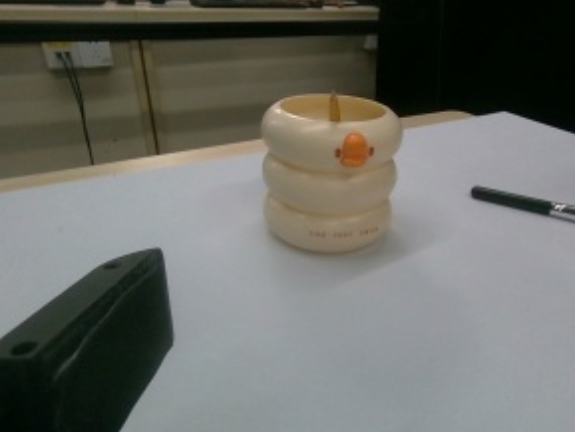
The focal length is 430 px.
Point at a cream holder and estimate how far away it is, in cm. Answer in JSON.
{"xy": [327, 168], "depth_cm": 28.4}
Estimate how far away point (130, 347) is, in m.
0.074
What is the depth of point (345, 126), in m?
0.278
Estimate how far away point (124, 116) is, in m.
1.385
